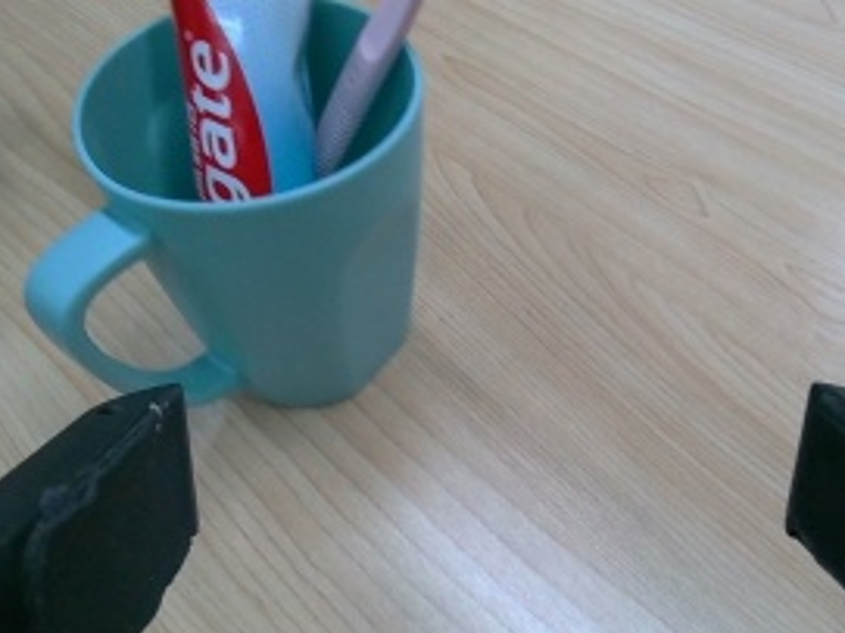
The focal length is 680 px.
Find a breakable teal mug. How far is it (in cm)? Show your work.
Location: (285, 269)
Opposite edges: (106, 200), (415, 241)
Apparent span = √((415 - 106)² + (241 - 200)²) = 312 px
Actual span ≈ 8.1 cm
Distance = focal length · actual span / apparent span = 680 · 8.1 / 312 = 17.7 cm
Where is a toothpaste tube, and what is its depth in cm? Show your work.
Location: (238, 35)
Opposite edges: (187, 101), (306, 98)
Apparent span = √((306 - 187)² + (101 - 98)²) = 119 px
Actual span ≈ 3.0 cm
Distance = focal length · actual span / apparent span = 680 · 3.0 / 119 = 17.1 cm
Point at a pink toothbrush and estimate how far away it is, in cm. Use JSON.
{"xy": [385, 32], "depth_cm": 17.2}
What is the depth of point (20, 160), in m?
0.307
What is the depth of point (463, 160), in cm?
30.0
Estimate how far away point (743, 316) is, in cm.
25.2
